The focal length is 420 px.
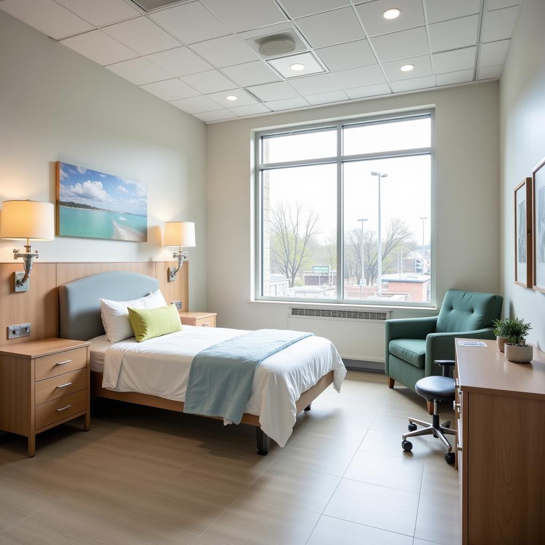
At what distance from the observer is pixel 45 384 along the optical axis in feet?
9.71

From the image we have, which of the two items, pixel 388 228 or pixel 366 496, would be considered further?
pixel 388 228

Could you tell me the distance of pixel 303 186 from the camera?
5.59m

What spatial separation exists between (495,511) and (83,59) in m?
4.55

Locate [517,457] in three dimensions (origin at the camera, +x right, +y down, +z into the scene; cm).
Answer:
(103, 78, 178)

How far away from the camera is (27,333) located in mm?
3363

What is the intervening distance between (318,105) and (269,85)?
0.86 meters

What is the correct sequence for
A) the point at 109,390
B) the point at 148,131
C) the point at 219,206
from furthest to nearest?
the point at 219,206 → the point at 148,131 → the point at 109,390

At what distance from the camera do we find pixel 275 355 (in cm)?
316

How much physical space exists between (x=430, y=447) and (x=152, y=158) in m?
3.98

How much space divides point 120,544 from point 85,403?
153cm

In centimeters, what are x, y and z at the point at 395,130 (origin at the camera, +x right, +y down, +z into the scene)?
(148, -172, 511)

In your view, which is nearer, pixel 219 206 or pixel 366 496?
pixel 366 496

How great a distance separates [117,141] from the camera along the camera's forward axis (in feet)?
14.2

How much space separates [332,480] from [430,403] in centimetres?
140

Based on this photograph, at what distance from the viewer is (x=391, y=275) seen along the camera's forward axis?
5.10m

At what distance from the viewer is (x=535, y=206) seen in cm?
265

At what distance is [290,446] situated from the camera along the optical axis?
3068 millimetres

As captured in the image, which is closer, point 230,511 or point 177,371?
point 230,511

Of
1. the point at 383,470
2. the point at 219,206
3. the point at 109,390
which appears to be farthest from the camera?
the point at 219,206

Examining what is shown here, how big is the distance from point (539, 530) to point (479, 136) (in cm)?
395

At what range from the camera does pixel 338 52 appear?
12.6ft

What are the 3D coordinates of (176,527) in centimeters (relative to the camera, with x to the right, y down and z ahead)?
(-48, 128, 213)
